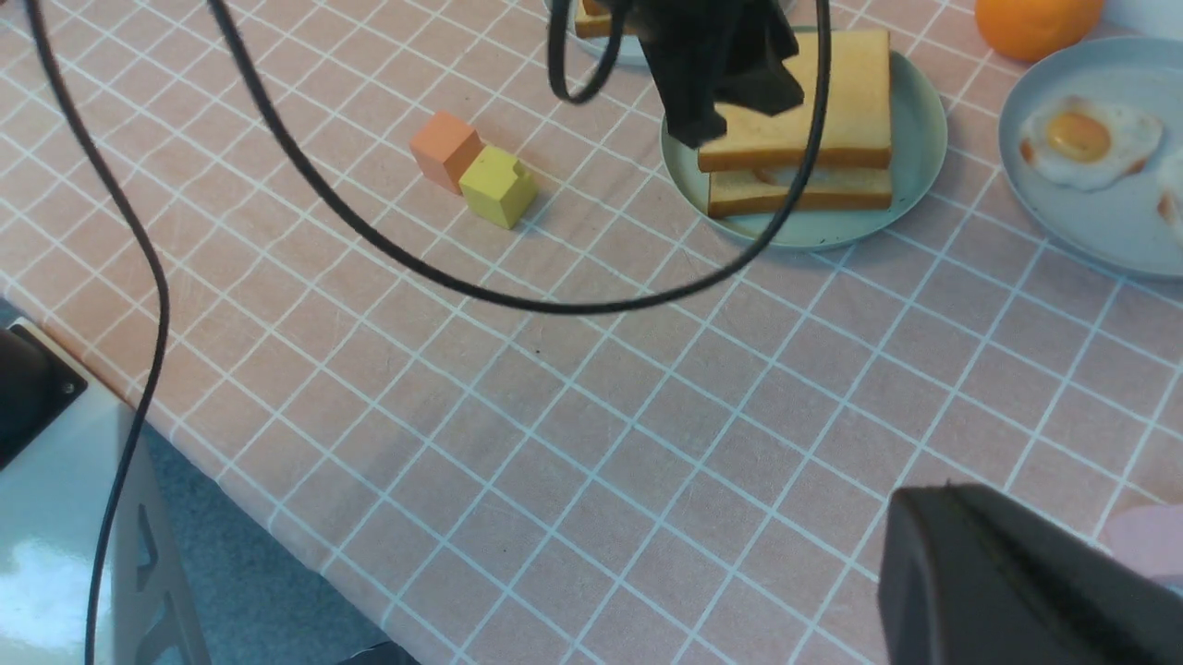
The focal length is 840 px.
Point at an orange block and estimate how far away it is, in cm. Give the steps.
Position in the image: (445, 144)
Edges: (416, 134), (471, 163)
Span in the image = sqrt((471 - 416)**2 + (163 - 134)**2) = 62 px
Physical span ~ 4.1 cm
Distance = focal length * physical span / span in the image = 840 * 4.1 / 62 = 55.5 cm
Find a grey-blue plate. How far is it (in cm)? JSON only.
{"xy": [1123, 70], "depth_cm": 58.0}
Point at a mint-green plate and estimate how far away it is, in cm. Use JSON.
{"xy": [815, 232], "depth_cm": 55.3}
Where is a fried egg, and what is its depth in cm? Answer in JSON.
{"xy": [1091, 139], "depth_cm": 55.3}
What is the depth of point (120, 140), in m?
0.670
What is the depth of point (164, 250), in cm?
61.3
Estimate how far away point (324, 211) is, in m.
0.611
